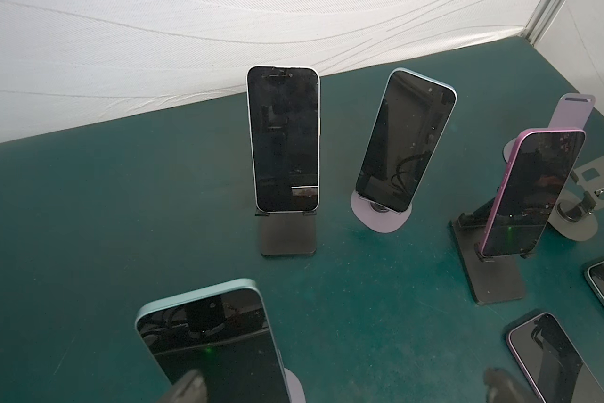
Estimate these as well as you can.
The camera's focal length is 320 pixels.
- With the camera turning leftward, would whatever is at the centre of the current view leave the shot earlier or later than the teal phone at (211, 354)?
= earlier
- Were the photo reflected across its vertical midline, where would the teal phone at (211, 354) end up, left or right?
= right
